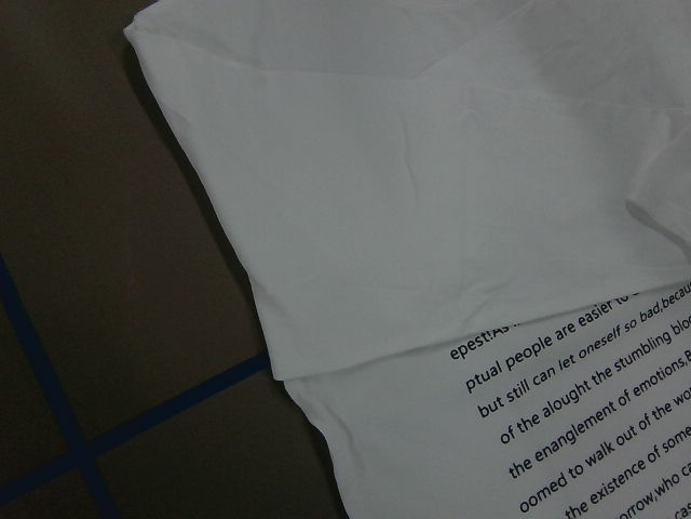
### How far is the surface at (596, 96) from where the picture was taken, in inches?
16.1in

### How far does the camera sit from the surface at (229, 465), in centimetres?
30.6cm

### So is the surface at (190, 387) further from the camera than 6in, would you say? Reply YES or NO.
YES

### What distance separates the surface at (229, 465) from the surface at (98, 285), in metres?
0.136m

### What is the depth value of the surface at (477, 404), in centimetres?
33.8cm

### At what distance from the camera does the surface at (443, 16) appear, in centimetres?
39.0cm

